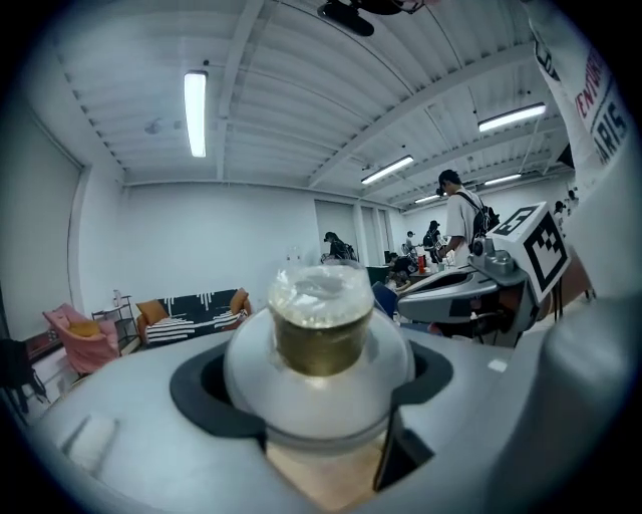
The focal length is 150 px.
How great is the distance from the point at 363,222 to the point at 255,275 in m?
3.67

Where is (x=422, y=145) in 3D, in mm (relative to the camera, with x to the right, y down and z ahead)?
(1994, -2120, 2184)

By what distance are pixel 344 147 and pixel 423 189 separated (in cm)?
366.4

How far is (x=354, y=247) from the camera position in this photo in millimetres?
4529

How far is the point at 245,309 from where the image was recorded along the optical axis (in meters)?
2.07

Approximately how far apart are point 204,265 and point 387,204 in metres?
5.85

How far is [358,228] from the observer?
14.910 ft

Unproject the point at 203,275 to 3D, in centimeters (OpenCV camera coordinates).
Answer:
(-205.8, 36.3, 229.3)

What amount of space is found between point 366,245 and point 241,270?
3.71m

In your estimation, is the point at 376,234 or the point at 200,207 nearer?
the point at 200,207

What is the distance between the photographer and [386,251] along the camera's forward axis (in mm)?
5148

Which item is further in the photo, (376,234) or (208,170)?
(376,234)

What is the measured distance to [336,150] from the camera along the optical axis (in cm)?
240.1

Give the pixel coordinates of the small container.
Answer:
(319,322)

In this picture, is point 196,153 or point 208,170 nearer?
point 196,153

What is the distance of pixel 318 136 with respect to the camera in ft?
6.57

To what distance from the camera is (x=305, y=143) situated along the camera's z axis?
7.023 feet

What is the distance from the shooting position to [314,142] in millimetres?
2132
